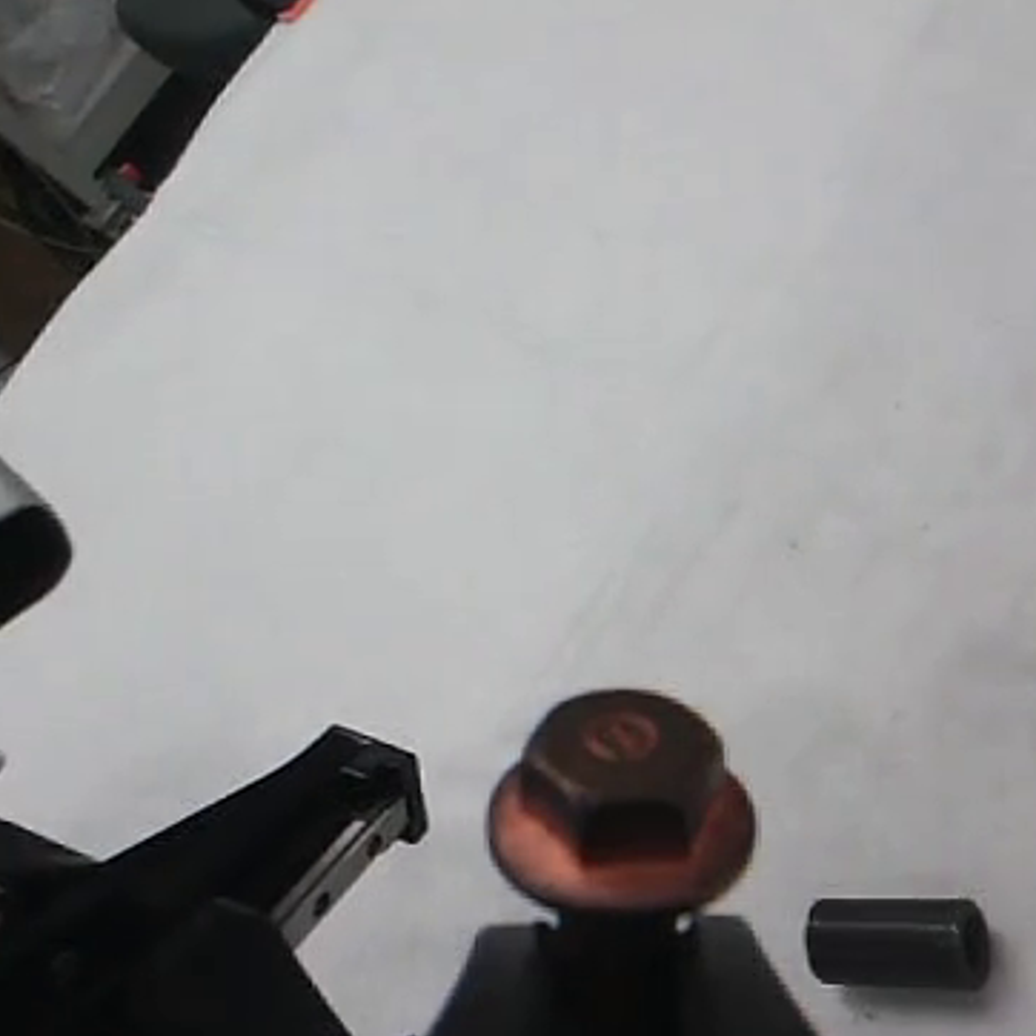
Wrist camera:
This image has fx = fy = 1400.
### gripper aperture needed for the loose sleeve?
17 mm

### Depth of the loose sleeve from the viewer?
280 mm

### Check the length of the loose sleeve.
37 mm

